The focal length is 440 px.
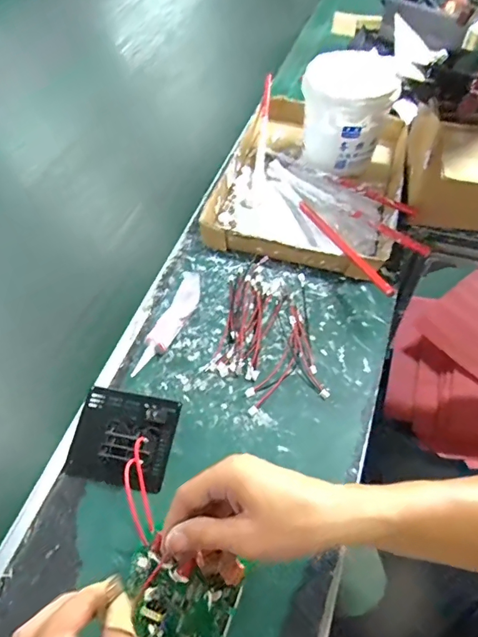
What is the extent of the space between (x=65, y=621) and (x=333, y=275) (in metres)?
0.44

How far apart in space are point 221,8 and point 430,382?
1.36 metres

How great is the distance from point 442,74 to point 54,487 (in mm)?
551

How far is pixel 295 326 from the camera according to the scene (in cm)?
49.8

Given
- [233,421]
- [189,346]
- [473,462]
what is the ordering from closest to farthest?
1. [233,421]
2. [189,346]
3. [473,462]

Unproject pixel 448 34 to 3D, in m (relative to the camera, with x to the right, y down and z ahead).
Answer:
(0.341, -0.459, 0.736)

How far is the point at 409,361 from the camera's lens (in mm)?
1008

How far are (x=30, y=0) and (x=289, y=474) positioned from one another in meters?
1.63

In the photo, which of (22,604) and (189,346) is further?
(189,346)

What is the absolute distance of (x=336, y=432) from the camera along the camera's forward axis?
1.420ft

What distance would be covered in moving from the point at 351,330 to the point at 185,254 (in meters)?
0.23

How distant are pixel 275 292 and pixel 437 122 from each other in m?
0.25

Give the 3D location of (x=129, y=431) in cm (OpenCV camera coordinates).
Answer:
(-10.6, 10.9, 41.5)

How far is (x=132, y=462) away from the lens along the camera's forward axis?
14.62 inches

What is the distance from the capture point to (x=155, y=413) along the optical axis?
414 millimetres

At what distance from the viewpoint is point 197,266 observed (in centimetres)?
56.0

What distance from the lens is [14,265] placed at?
5.171 ft

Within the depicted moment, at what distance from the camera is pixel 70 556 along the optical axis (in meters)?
0.37

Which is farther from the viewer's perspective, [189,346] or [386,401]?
[386,401]

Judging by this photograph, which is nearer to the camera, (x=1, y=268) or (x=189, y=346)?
(x=189, y=346)

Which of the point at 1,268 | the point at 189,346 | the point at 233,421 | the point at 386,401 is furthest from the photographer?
the point at 1,268

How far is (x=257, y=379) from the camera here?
46.3cm

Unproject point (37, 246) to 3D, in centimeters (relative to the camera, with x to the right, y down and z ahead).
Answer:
(-75.5, -26.8, 165.0)
